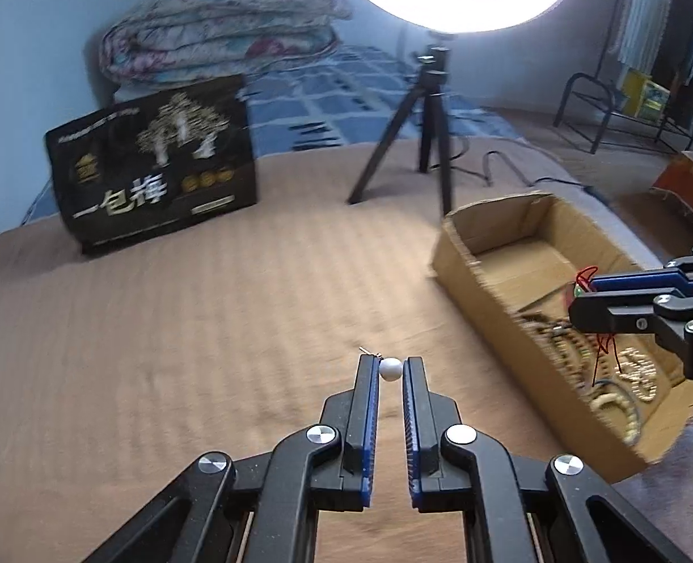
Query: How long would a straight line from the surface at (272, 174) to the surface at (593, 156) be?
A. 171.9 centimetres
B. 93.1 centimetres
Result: A
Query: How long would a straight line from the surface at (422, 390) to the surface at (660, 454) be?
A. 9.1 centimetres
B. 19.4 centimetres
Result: B
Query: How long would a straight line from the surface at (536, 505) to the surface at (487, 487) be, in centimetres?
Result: 1.7 centimetres
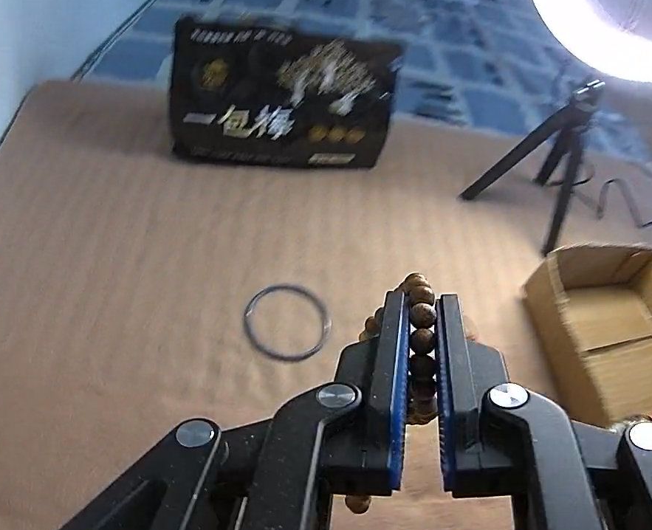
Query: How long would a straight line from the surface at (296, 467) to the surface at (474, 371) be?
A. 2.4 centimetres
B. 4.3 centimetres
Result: B
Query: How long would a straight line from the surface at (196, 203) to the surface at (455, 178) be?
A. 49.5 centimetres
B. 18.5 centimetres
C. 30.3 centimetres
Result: C
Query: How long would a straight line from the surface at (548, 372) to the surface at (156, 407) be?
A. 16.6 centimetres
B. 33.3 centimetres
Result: B
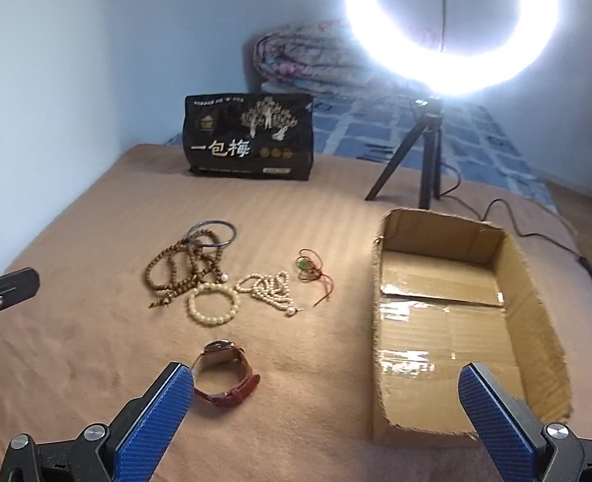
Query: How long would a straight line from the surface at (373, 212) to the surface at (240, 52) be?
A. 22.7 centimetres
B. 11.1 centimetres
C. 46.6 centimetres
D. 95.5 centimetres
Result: D
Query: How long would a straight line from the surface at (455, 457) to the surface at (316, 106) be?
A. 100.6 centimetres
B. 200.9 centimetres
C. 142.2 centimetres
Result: A
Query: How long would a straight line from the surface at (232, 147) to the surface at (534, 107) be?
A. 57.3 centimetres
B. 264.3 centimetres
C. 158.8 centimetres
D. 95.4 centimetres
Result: C
